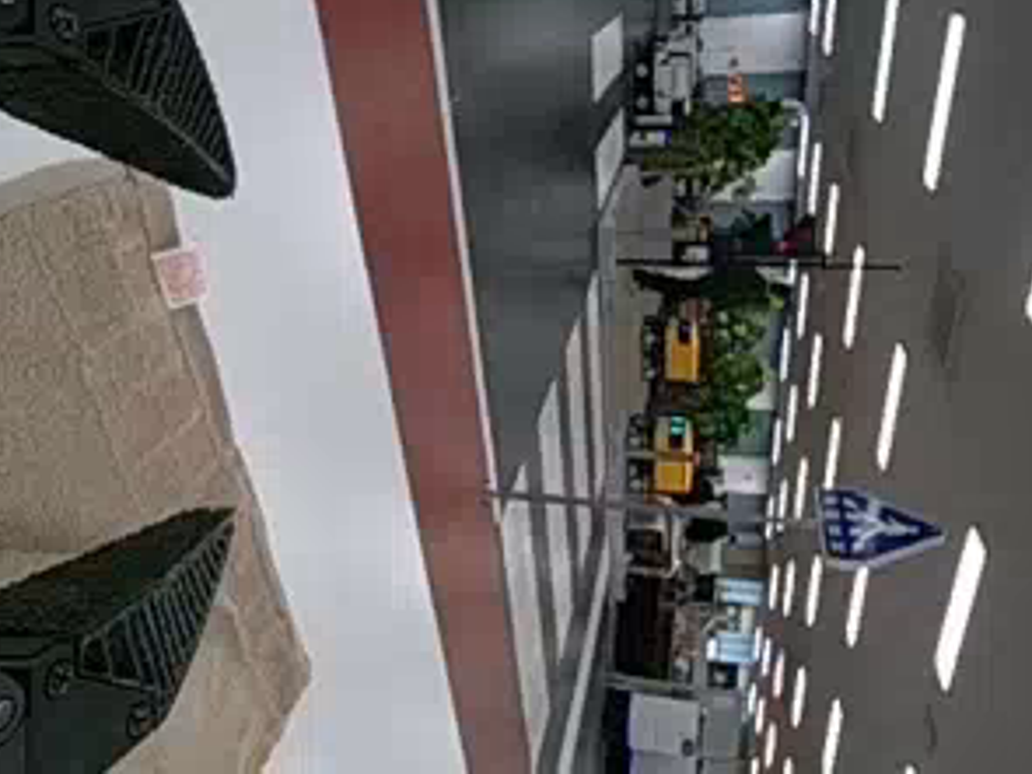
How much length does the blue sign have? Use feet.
1.6 ft
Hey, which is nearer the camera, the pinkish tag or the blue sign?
the pinkish tag
